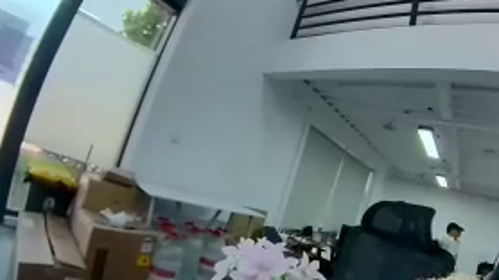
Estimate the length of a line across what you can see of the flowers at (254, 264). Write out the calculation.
Actual span ~ 17.7 cm
Edge pixels: (215, 268), (308, 261)
Span in pixels = sqrt((308 - 215)**2 + (268 - 261)**2) = 93 px
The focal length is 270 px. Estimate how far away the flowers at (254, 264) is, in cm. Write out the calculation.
Distance = focal length * actual span / span in pixels = 270 * 17.7 / 93 = 51.4 cm
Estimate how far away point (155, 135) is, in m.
2.38
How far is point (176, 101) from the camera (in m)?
2.48
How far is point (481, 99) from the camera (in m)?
2.54
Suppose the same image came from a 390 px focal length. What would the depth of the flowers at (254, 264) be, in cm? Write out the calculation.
Distance = focal length * actual span / span in pixels = 390 * 17.7 / 93 = 74.2 cm
